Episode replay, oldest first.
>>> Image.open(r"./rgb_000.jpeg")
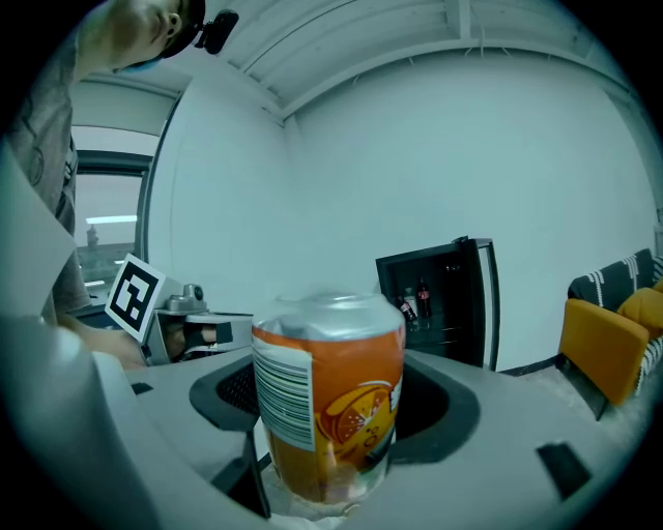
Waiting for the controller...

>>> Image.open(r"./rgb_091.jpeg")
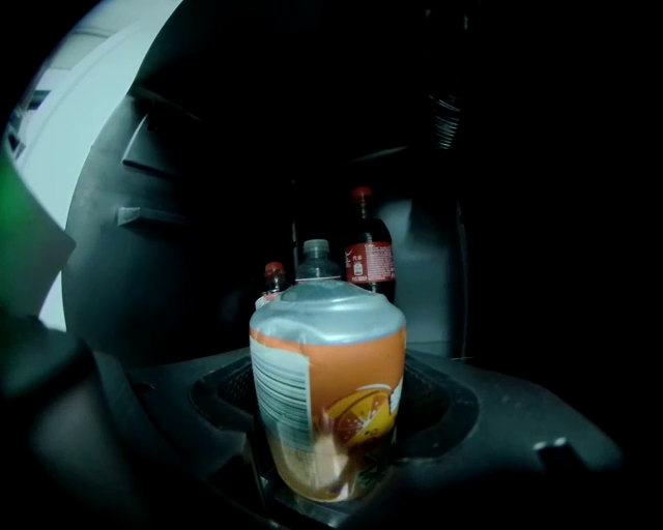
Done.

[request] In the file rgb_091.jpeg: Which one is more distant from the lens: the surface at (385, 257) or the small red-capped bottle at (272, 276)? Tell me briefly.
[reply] The small red-capped bottle at (272, 276) is deeper.
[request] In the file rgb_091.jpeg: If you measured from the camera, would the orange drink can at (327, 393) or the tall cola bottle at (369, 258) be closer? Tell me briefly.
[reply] The orange drink can, it seems.
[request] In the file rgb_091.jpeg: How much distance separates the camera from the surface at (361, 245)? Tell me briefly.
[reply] Approximately 18.1 cm.
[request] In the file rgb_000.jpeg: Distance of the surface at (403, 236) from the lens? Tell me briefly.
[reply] Somewhere near 98.9 cm.
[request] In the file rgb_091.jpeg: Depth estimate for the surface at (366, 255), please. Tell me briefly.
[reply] The camera is 17.7 cm from the surface at (366, 255).
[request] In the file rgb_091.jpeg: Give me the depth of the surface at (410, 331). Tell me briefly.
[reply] 21.2 cm, roughly.
